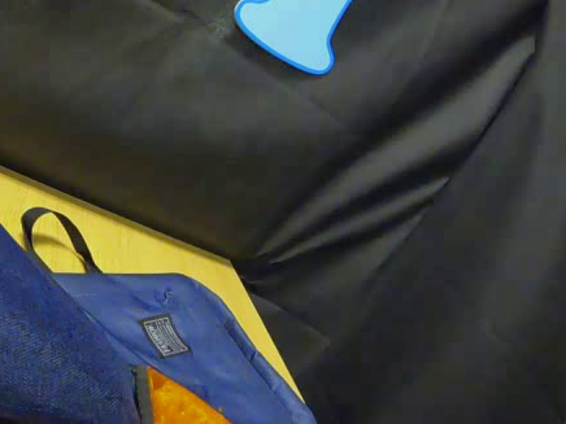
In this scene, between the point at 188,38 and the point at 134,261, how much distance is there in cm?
33.6

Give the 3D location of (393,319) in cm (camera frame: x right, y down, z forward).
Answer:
(24.9, 25.0, 83.9)

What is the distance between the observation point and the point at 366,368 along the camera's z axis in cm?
83.4

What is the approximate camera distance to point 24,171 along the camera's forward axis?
1.562ft

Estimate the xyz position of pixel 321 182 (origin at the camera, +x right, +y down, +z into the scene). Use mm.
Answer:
(67, -56, 704)

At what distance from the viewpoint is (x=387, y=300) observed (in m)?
0.860

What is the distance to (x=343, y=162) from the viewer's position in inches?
27.58

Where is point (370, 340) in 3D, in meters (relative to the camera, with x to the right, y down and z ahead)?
(0.206, 0.304, 0.850)

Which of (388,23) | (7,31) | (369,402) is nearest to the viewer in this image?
(7,31)

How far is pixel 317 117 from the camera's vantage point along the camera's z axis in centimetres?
62.3

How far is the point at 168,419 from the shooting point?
10.2cm

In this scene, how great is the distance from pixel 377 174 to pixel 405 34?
11.02 inches

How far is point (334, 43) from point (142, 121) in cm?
30.9

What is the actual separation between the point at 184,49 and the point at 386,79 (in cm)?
33.9

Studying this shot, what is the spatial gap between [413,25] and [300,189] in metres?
0.374

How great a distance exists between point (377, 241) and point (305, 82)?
421 millimetres

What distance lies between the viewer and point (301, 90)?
585 mm

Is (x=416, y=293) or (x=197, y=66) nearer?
(x=197, y=66)

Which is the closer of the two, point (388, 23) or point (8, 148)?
point (8, 148)

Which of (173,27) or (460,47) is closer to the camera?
(173,27)

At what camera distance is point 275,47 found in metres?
0.528

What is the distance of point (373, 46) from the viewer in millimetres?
598

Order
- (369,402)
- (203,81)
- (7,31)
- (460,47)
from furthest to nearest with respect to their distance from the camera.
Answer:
(369,402), (460,47), (203,81), (7,31)
